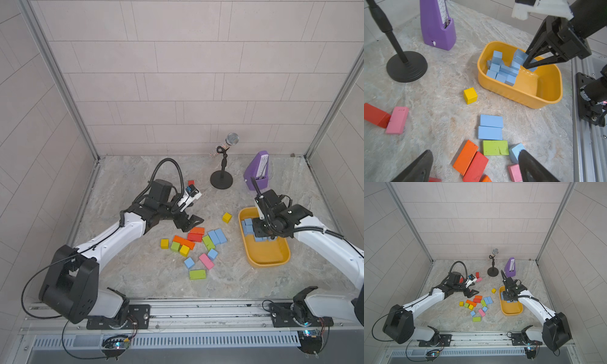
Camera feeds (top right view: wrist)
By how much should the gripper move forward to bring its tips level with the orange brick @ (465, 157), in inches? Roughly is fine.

3in

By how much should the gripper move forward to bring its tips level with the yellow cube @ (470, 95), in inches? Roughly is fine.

7in

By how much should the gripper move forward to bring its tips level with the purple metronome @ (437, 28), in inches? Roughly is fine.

12in

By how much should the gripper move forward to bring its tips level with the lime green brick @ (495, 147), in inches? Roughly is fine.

4in

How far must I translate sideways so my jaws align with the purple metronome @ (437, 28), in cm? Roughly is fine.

left by 12cm

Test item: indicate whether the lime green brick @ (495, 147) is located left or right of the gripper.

right

